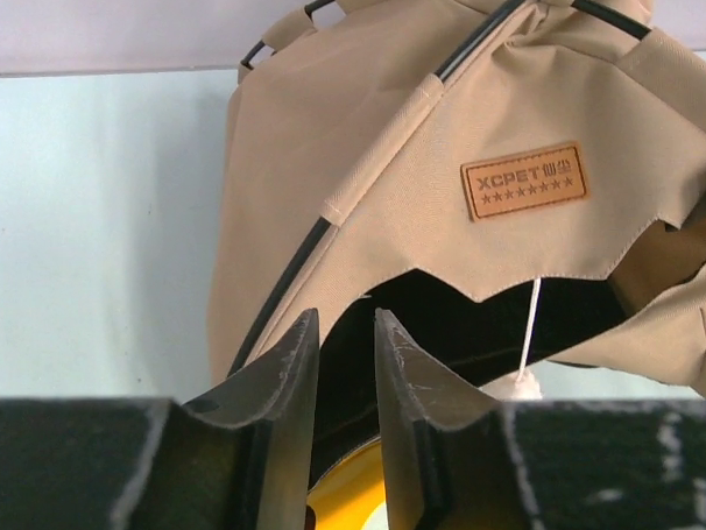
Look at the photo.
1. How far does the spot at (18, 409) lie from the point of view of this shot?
0.034 metres
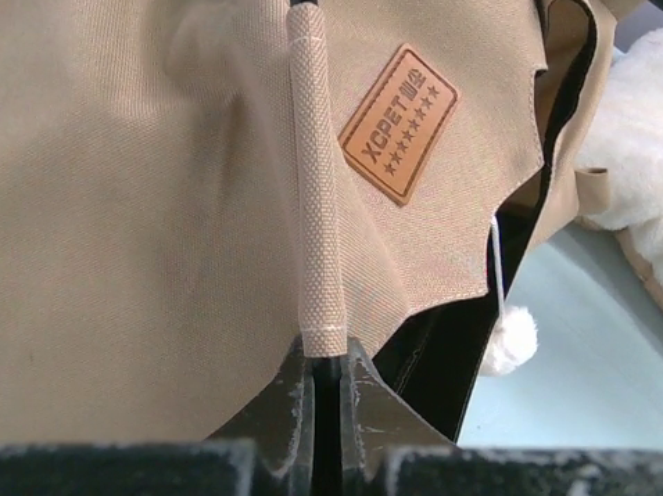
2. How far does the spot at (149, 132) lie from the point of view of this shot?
0.168 metres
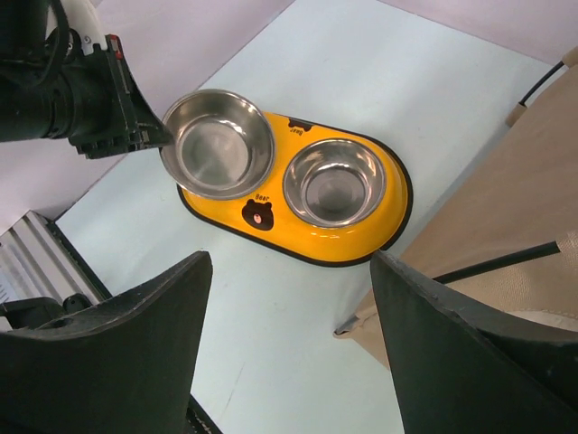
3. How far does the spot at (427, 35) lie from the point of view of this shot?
0.613 metres
